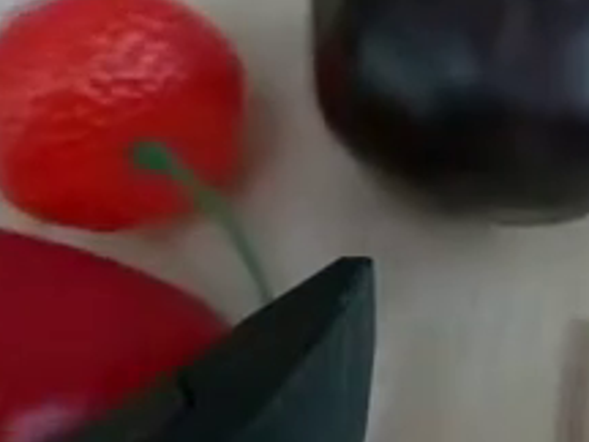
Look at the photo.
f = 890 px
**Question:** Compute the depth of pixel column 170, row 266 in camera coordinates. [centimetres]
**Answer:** 15.5cm from the camera.

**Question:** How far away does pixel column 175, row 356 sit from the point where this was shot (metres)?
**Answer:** I'd say 0.108m.

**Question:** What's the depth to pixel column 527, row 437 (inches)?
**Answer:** Its depth is about 5.4in.

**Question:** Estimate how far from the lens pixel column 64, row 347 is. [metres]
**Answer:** Approximately 0.101m.

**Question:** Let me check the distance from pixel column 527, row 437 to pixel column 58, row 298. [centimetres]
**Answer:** Somewhere around 7.3cm.

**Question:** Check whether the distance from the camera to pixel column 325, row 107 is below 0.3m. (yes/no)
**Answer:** Yes.

